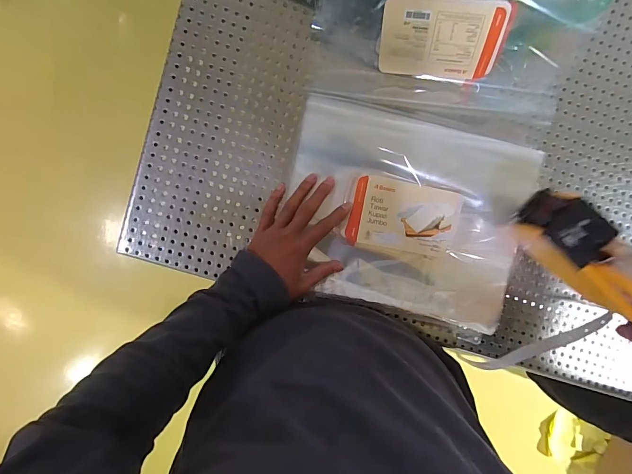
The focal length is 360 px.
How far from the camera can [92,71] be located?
1.859 m

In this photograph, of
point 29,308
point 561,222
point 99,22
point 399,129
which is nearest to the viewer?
point 561,222

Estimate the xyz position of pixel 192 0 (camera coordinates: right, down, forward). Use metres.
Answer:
(-0.146, -0.283, 0.440)

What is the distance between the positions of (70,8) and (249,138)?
60.04 inches

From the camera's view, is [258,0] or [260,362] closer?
[260,362]

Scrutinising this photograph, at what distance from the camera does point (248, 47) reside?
0.453 m

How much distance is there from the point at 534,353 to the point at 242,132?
501 millimetres

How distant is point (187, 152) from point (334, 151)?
0.614ft

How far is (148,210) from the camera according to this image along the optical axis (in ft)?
1.575

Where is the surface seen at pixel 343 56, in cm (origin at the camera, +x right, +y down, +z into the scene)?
(3.5, -22.7, 45.5)

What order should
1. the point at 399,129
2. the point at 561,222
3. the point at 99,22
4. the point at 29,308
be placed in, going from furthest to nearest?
1. the point at 29,308
2. the point at 99,22
3. the point at 399,129
4. the point at 561,222

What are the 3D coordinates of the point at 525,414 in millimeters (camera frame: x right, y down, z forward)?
(876, 743, 1477)

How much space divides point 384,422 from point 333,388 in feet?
0.150

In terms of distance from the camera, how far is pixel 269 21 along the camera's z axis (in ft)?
1.467

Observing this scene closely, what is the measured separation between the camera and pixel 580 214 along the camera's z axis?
34.0 cm

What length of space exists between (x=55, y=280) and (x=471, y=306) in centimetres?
244.0

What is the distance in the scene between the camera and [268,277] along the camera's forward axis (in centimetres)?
41.9

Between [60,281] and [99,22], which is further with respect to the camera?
[60,281]

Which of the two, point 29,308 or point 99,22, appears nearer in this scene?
point 99,22

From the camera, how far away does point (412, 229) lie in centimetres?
46.4

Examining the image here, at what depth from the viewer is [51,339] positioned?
7.630 feet

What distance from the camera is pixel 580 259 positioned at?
340 millimetres

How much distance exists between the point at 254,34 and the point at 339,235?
0.889 feet
